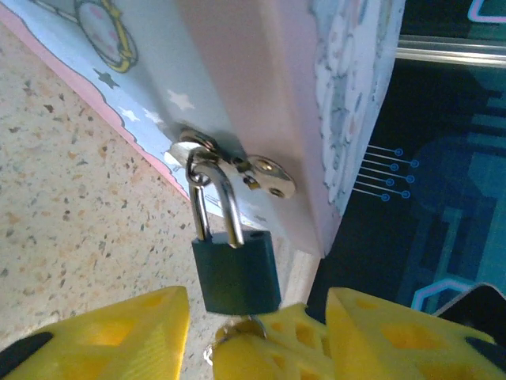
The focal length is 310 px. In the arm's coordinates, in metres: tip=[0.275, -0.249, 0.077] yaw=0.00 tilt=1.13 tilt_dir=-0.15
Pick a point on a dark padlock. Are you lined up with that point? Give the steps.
Dark padlock: pixel (235, 269)
Where the gripper would land, going straight down: (236, 294)
Error right in the picture: about 0.002 m
Error up in the picture: about 0.010 m
Picture right, in the arm's axes = (cos(yaw), sin(yaw)) = (cos(0.00), sin(0.00)) = (1.000, 0.000)
Picture up, in the arm's axes = (-sin(yaw), cos(yaw)) = (0.000, 1.000)
Move = error right * picture right + error up * picture up = 0.002 * (1.000, 0.000) + 0.010 * (0.000, 1.000) = (0.002, 0.010) m
Target = tip + move = (0.275, -0.249) + (0.002, 0.010) = (0.277, -0.239) m
Length of the move = sqrt(0.002^2 + 0.010^2) = 0.010 m
Lined up (within 0.02 m)? 0.010 < 0.02, so yes
